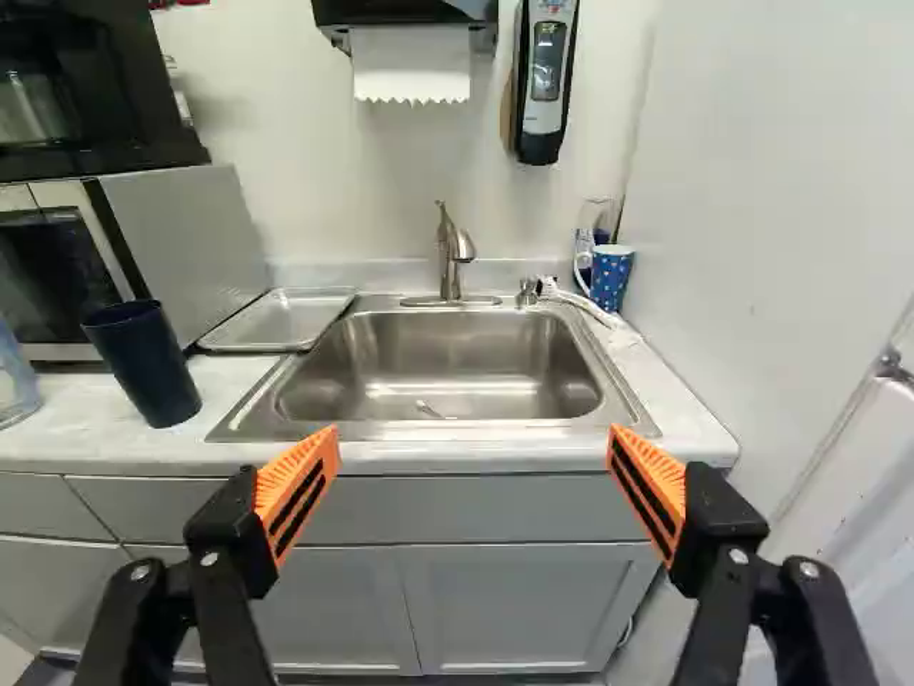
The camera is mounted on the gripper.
Distance of the soap dispenser near x=546, y=79 from the lens?
A. 31 cm
B. 16 cm
C. 60 cm
C
Please compute the straight-line distance between the dark blue cup near x=143, y=365 and the dotted blue cup near x=611, y=277.
A. 79 cm
B. 36 cm
A
How long is it, the dark blue cup near x=143, y=365?
A. 18 cm
B. 25 cm
C. 36 cm
D. 51 cm
A
In this image, which is closer: the sink near x=443, y=365 or the dotted blue cup near x=611, y=277?
A. the sink
B. the dotted blue cup
B
Can you see whether the shallow metal tray near x=277, y=320 or the microwave near x=184, y=242 is farther from the camera?
A. the microwave
B. the shallow metal tray
B
the depth at the dark blue cup near x=143, y=365?
A. 61 cm
B. 41 cm
B
